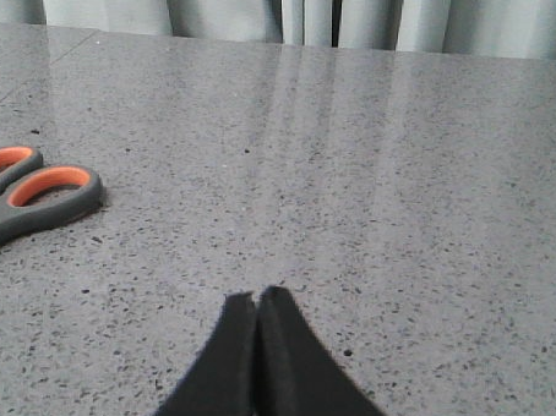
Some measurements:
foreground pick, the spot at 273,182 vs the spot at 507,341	spot at 507,341
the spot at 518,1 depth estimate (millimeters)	585
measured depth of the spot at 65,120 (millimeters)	398
